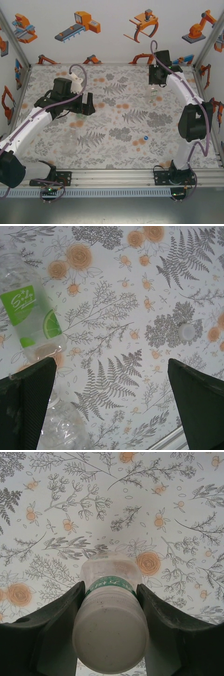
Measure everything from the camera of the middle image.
Weighing the plain bottle near <62, 427> against the green-label bottle near <32, 315>, the one closer to the hand is the green-label bottle.
The white cap near <186, 331> is located 25.1 cm from the end effector's fingertips.
